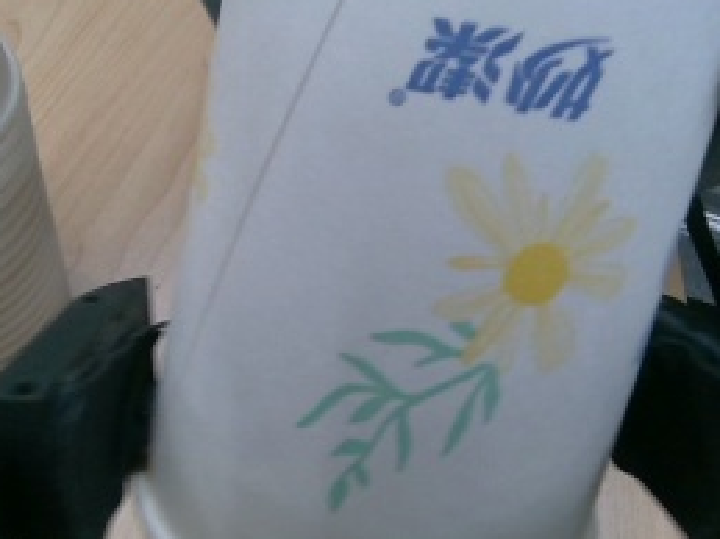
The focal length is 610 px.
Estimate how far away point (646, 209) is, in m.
0.060
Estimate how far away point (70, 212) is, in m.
0.242
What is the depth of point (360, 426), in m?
0.067
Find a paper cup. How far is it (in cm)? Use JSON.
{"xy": [404, 348], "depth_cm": 6.4}
